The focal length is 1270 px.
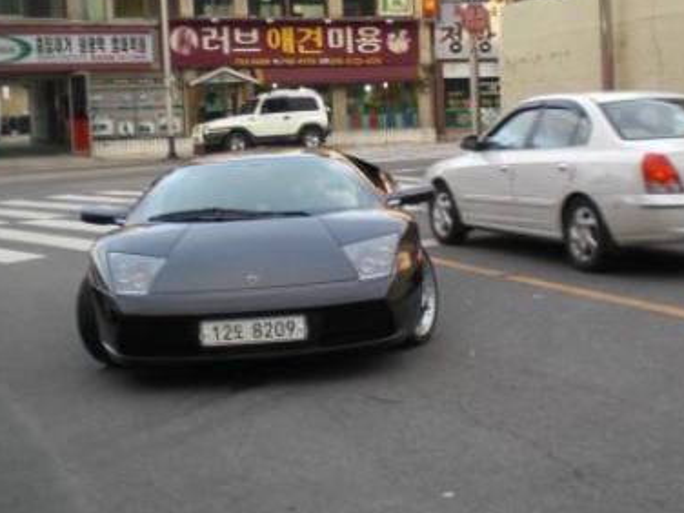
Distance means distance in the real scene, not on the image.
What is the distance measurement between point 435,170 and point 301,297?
7.00m

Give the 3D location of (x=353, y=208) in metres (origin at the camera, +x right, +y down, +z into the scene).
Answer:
(0.07, -0.29, 7.68)

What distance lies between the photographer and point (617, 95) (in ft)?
36.4

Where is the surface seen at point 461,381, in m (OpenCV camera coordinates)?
(0.64, 0.66, 6.78)

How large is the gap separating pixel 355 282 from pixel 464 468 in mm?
1800

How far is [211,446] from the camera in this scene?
5.69 metres

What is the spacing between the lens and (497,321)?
28.0ft

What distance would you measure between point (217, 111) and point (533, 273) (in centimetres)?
3799

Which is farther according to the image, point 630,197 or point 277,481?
point 630,197

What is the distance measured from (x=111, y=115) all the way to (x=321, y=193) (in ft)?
128

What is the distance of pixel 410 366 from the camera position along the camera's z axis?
23.6ft

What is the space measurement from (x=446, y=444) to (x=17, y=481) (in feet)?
5.98

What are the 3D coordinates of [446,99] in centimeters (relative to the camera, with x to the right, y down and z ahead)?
(439, -660, 5327)

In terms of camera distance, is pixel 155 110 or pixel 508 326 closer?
pixel 508 326

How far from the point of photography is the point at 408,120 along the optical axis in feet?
171

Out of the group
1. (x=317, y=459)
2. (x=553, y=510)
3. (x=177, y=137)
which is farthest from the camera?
(x=177, y=137)

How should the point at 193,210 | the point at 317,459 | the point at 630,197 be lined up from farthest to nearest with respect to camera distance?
the point at 630,197 > the point at 193,210 > the point at 317,459

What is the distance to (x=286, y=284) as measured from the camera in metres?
6.68

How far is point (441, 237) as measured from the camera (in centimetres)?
1324

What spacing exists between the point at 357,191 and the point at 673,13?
1081 cm

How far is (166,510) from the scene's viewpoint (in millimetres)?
4809

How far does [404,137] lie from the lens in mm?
51395

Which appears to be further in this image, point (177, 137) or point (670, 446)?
point (177, 137)
